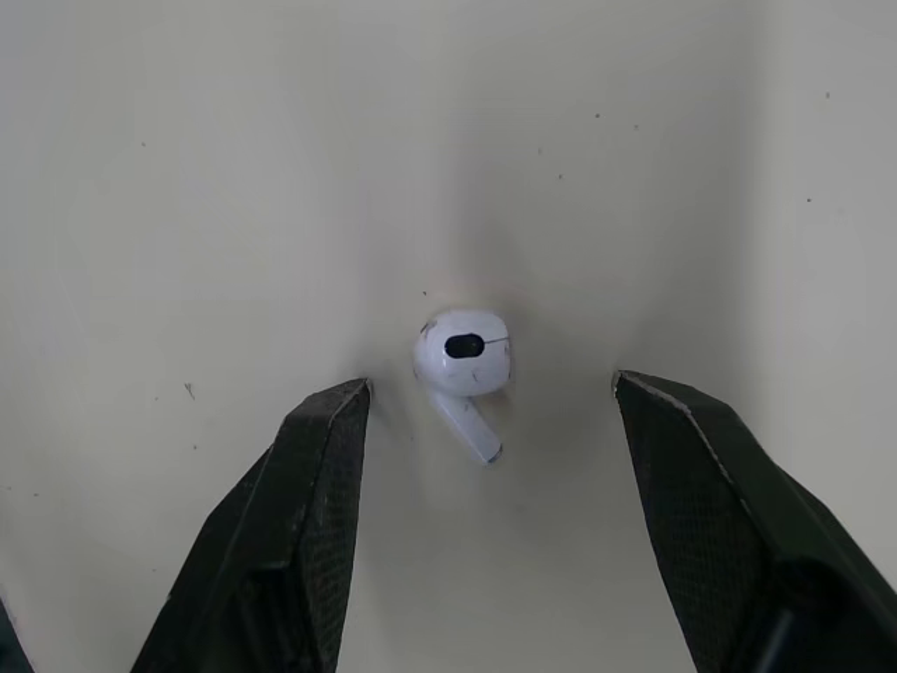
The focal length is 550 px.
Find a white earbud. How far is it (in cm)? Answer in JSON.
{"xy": [463, 351], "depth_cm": 9.5}
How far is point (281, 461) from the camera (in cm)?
6.9
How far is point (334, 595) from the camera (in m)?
0.074
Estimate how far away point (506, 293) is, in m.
0.102
